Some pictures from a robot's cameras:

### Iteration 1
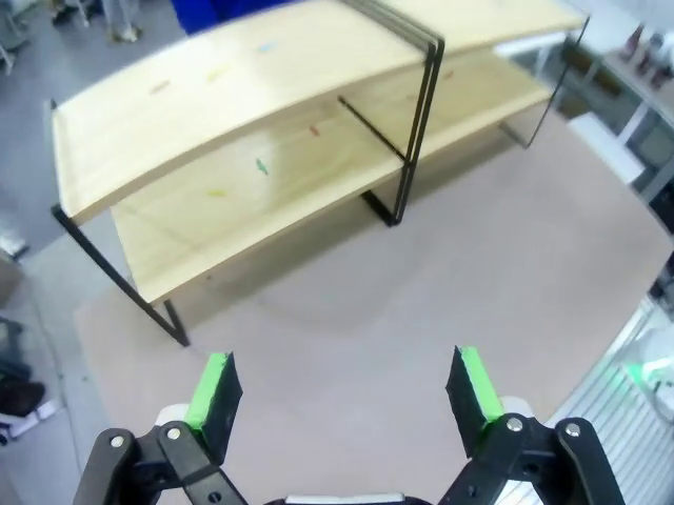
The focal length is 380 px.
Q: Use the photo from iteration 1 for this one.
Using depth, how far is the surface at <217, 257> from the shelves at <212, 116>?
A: Roughly 7.6 inches
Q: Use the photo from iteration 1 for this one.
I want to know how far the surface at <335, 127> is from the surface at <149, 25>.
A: Roughly 127.5 inches

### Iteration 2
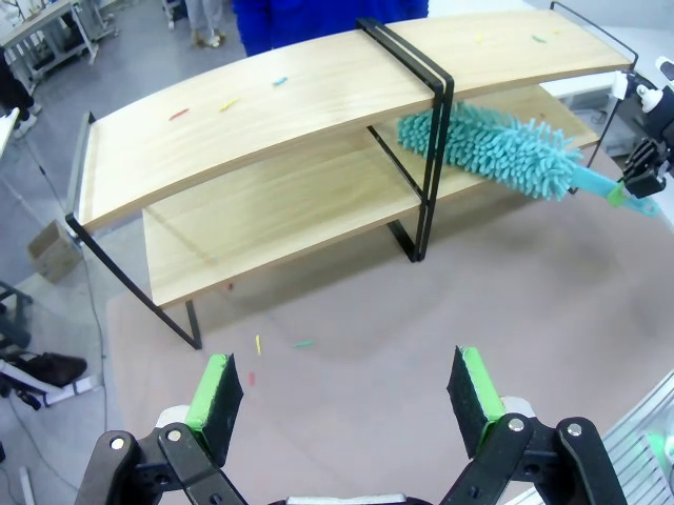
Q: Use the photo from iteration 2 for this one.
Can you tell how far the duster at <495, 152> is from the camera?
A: Roughly 19.4 inches
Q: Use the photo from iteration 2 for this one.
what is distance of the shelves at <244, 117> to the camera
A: Roughly 15.0 inches

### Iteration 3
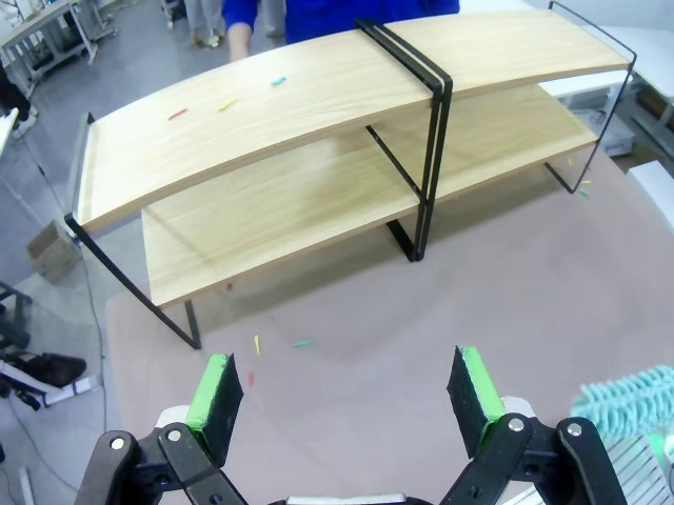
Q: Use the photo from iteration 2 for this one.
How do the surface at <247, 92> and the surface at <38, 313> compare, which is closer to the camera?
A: The surface at <247, 92>
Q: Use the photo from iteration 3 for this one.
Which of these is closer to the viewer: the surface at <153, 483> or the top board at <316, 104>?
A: The surface at <153, 483>
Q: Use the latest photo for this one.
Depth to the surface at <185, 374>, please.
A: Roughly 23.2 inches
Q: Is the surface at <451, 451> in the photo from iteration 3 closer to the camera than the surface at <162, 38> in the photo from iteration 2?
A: Yes
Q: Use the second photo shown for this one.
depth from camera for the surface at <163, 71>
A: Roughly 109.2 inches
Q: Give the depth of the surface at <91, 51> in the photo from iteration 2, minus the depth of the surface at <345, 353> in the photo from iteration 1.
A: 102.8 inches
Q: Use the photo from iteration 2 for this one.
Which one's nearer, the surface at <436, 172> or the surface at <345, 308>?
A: The surface at <436, 172>
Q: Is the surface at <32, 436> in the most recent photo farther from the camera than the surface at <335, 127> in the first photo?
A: Yes
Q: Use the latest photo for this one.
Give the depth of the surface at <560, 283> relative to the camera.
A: Roughly 24.3 inches
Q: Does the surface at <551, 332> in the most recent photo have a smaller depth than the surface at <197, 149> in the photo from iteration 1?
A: No
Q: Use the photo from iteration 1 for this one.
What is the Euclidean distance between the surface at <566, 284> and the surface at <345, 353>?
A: Roughly 17.1 inches
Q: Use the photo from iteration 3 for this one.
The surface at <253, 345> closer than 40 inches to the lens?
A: Yes
